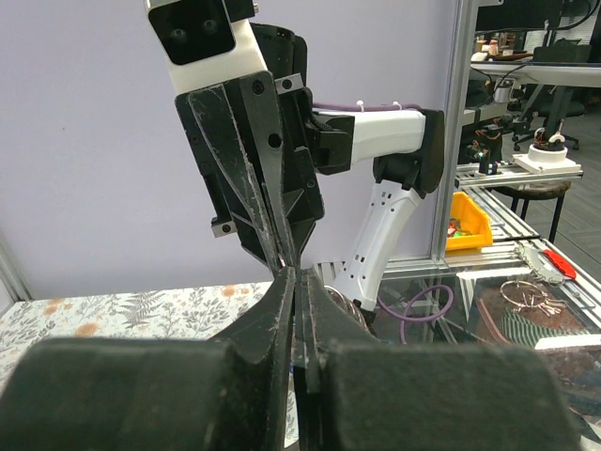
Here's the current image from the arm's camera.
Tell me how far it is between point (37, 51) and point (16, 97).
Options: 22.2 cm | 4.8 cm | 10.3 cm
10.3 cm
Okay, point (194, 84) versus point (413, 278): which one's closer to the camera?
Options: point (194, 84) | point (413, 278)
point (194, 84)
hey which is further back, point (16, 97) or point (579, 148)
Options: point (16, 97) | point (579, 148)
point (579, 148)
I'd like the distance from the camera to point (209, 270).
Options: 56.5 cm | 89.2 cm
89.2 cm
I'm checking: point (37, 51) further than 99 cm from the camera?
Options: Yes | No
No
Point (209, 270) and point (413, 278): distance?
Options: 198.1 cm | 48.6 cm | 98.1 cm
48.6 cm
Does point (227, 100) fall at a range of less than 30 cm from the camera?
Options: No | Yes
Yes
